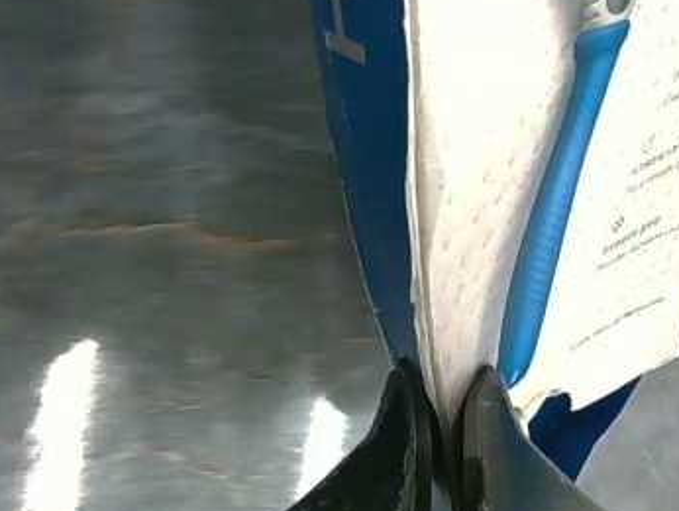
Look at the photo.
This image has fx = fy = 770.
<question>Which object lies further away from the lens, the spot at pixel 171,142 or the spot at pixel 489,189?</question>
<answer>the spot at pixel 171,142</answer>
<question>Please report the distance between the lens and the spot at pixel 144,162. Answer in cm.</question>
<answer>around 19.0 cm</answer>
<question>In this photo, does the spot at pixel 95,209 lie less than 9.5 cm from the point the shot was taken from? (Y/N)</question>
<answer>N</answer>
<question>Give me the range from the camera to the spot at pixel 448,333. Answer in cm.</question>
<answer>around 11.5 cm</answer>
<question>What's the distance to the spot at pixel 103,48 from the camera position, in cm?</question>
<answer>around 18.1 cm</answer>
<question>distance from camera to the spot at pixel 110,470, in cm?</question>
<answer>around 19.4 cm</answer>
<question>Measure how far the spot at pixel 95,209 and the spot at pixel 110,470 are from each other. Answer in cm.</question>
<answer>around 6.3 cm</answer>
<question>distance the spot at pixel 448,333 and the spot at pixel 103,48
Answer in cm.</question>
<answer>around 11.1 cm</answer>
